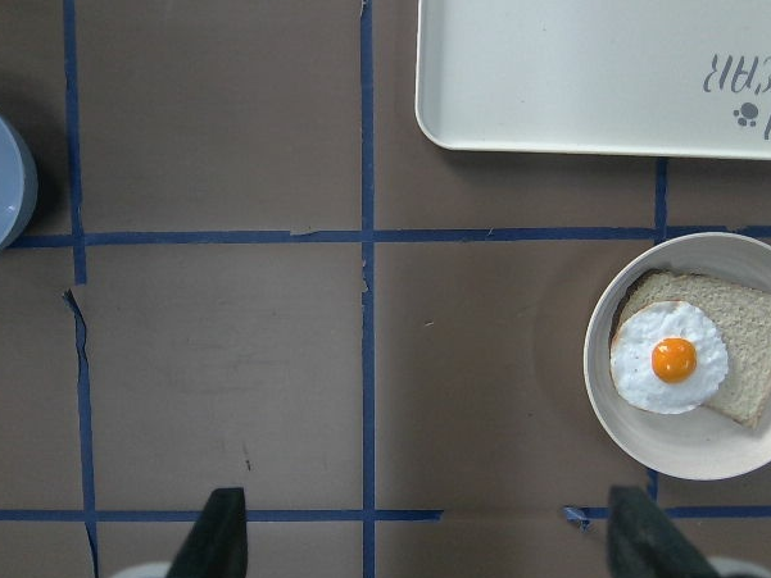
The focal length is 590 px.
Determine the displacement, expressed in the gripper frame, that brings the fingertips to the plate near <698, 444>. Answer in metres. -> The gripper should go 0.256 metres to the right, 0.110 metres down and 0.331 metres forward.
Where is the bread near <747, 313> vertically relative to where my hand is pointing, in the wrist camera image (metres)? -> Should be 0.002 metres up.
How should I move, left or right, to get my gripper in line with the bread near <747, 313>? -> Hmm, right.
